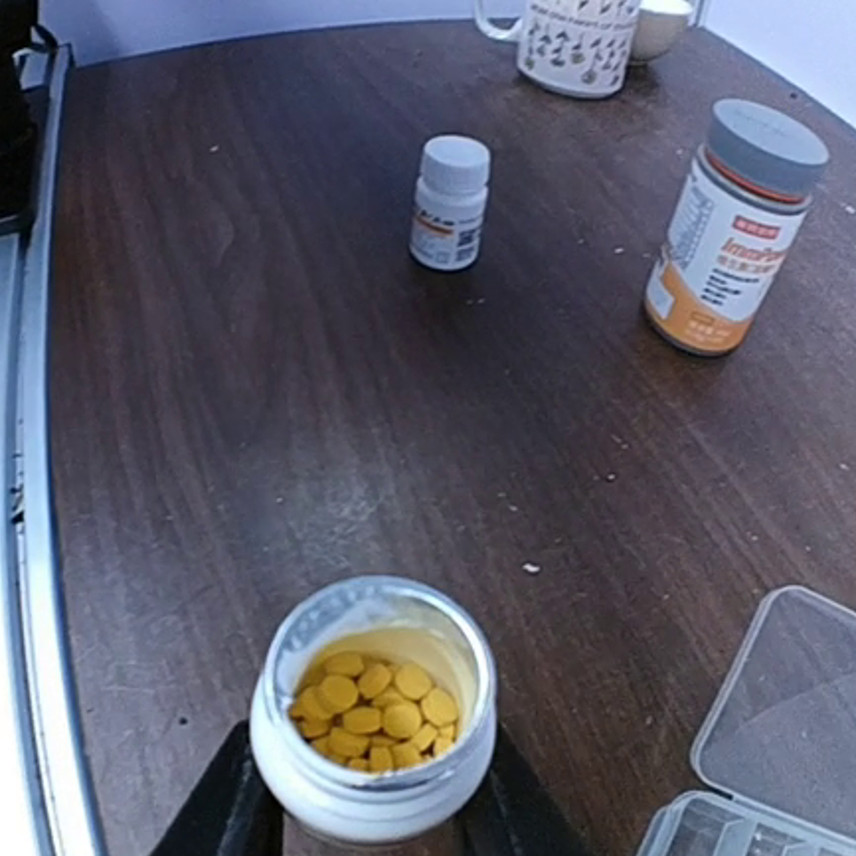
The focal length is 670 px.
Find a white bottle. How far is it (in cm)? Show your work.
Location: (451, 196)
Edge pixels: (416, 198), (485, 208)
Size in pixels = √((485 - 416)² + (208 - 198)²) = 70 px
Real size ≈ 3.1 cm
Depth = focal length × real size / size in pixels = 670 × 3.1 / 70 = 29.7 cm
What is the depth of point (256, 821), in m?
0.07
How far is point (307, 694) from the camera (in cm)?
6.7
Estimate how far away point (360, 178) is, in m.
0.37
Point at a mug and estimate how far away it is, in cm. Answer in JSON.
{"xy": [574, 30], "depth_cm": 41.7}
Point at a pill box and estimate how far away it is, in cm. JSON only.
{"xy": [837, 746], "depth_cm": 16.6}
